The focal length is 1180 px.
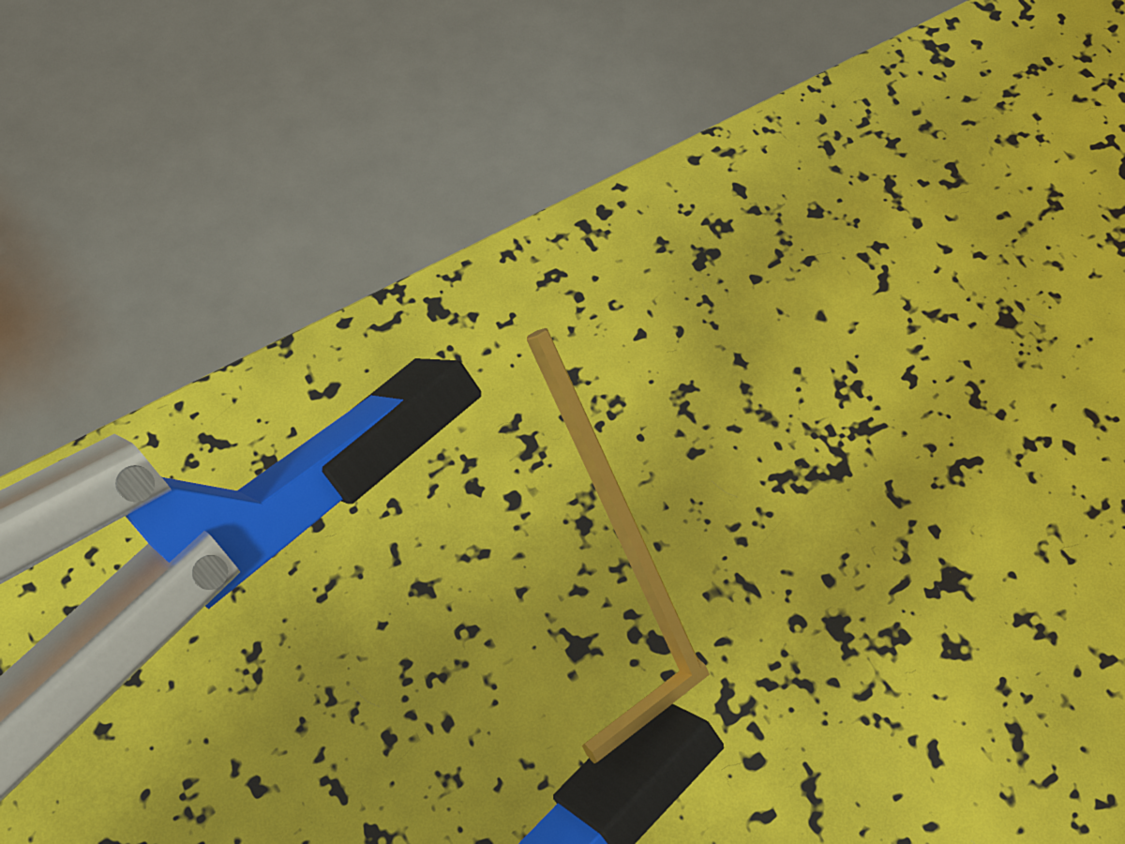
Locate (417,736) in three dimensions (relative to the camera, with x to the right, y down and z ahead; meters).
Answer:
(-0.052, 0.113, 0.424)

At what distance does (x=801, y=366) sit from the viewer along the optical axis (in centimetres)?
49.2

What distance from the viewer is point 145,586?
15.2 centimetres

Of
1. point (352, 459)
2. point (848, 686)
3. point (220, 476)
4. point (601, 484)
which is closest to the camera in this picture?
point (352, 459)

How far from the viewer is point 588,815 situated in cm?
19.3

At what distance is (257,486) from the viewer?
168 mm

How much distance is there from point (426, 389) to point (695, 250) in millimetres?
364

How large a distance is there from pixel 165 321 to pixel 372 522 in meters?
1.09

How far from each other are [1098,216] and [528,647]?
319 mm

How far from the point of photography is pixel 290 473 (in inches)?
6.52

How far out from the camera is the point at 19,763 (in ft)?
0.47

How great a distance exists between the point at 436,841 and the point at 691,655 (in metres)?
0.24

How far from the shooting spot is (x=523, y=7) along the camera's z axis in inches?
66.39

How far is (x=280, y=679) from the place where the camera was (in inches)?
17.03

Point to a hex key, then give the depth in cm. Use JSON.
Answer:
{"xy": [632, 549], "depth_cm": 19.5}

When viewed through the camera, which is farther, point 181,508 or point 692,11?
point 692,11

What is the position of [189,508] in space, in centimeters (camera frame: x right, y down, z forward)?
(-4.9, 1.1, 15.5)

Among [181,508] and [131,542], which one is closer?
[181,508]
